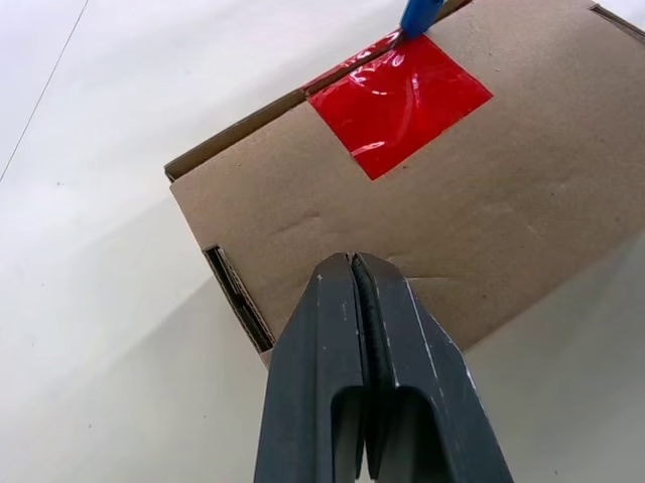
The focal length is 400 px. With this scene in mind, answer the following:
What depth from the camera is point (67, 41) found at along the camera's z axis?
244mm

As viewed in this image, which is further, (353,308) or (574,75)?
(574,75)

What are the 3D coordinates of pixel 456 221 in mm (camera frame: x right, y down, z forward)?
(34, -5, 102)

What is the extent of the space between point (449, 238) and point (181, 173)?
82mm

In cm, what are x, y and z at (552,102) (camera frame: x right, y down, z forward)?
(6.6, -4.0, 11.2)

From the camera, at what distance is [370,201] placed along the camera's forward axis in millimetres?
108

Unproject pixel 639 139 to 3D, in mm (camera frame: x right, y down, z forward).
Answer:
(84, -27, 104)

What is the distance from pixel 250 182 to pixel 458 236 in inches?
2.34

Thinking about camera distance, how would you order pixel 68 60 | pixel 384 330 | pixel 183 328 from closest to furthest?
1. pixel 384 330
2. pixel 183 328
3. pixel 68 60

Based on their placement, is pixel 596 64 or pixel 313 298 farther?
pixel 596 64

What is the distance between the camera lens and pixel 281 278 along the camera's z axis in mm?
105

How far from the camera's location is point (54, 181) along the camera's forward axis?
20.0cm

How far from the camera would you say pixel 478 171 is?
0.351ft

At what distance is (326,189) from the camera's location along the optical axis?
0.111 m

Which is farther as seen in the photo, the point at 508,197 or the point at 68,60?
the point at 68,60

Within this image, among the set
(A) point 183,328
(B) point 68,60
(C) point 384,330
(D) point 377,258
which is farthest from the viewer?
(B) point 68,60

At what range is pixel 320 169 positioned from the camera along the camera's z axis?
0.114 metres

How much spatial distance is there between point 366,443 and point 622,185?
3.57 inches

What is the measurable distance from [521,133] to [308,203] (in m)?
0.062

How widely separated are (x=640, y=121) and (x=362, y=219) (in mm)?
80

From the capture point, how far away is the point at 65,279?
6.88 inches

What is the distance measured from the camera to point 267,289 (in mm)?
104

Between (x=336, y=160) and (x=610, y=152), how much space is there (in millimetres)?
73
